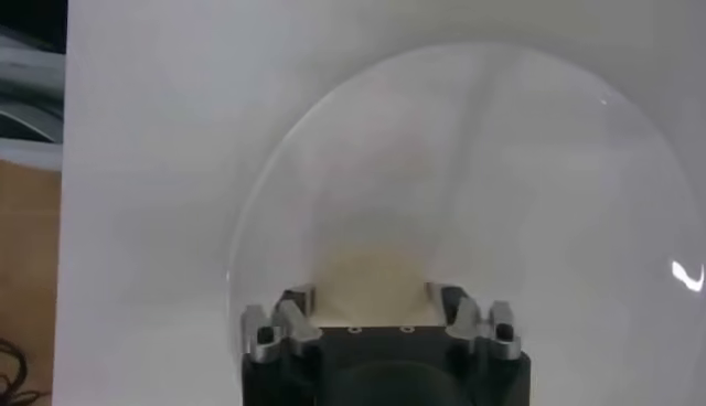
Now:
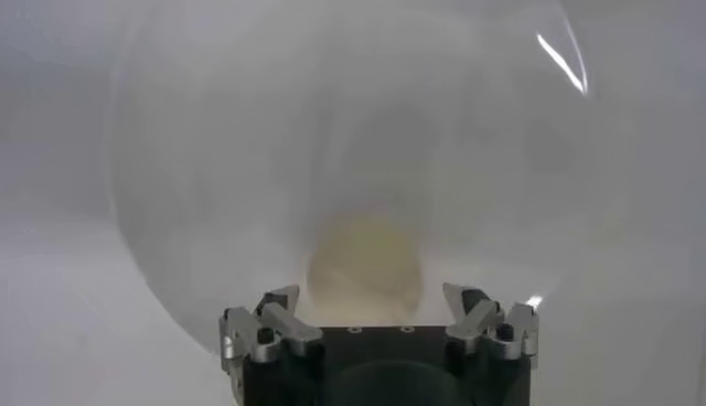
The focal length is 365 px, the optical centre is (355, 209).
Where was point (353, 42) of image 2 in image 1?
[453, 183]
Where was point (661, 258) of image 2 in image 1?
out of view
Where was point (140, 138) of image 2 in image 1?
[257, 286]
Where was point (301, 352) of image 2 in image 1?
on the gripper
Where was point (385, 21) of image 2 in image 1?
[484, 162]
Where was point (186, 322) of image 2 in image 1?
out of view
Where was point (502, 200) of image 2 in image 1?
[601, 330]
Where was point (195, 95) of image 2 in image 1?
[307, 242]
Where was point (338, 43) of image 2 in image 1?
[438, 185]
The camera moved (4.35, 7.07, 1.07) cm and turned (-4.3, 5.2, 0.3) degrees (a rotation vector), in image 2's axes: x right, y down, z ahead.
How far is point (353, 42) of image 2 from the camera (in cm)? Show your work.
In image 1: (453, 183)
Lens distortion: small
Corrected for the turn = (453, 183) rotated by (4.3, -5.2, -0.3) degrees = (419, 156)
Shift in y = 156 − 42 = 114 px
Pixels from centre = 156 − 209 = -53 px
Depth = (focal length × move down − pixels from centre × move ahead) / shift = (365 × 7.07 − (-53) × 1.07) / 114 = (2580.55 − (-56.71)) / 114 = 2637.26 / 114 = 23.1 cm
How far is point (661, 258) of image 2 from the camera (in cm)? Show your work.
In image 1: out of view, so can't triangulate
Estimated depth ≈ 30.8 cm
